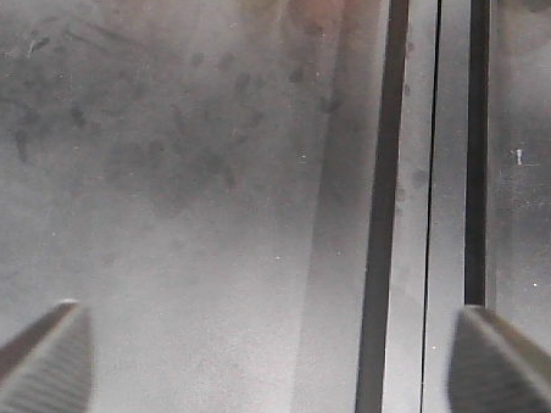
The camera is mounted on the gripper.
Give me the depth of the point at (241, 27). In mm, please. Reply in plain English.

Maybe 565 millimetres.

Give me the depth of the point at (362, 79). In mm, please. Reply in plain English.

Maybe 554 millimetres.

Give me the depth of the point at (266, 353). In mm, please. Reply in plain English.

Maybe 449 millimetres.

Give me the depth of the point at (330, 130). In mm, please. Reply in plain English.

Maybe 529 millimetres.

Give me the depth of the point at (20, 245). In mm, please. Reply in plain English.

Maybe 459 millimetres.

